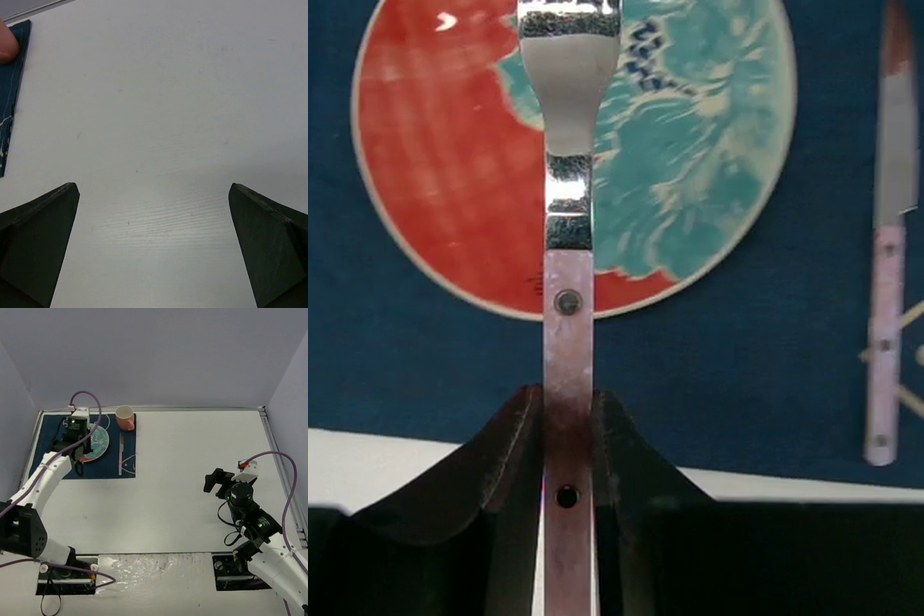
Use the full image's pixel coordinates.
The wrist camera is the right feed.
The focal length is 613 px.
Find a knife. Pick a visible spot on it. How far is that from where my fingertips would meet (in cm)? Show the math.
Where the fingertips would meet: at (569, 401), depth ~ 14.9 cm
Knife: at (889, 260), depth ~ 29.4 cm
Forward = object depth - fingertip depth = 29.4 - 14.9 = 14.5 cm
Right of the fingertips ~ 14.9 cm
Down from the fingertips ~ -5.2 cm
Straight-line distance = sqrt(forward**2 + right**2 + down**2) = sqrt(14.5**2 + 14.9**2 + (-5.2)**2) = 21.4 cm
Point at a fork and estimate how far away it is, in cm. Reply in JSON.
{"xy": [568, 182], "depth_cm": 13.9}
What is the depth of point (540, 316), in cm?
29.4
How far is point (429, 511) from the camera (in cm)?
7.5
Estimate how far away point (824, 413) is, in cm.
29.9
